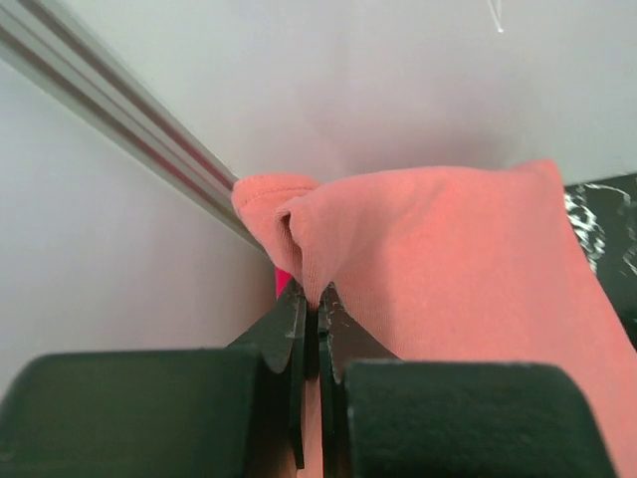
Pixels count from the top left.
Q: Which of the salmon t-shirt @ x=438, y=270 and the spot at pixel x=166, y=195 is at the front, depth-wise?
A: salmon t-shirt @ x=438, y=270
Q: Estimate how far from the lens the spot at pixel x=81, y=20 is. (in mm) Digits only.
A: 204
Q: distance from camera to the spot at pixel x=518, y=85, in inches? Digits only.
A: 10.6
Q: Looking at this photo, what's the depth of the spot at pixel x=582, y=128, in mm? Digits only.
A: 322
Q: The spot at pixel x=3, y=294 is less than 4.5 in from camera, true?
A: no
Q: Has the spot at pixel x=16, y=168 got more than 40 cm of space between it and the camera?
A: no
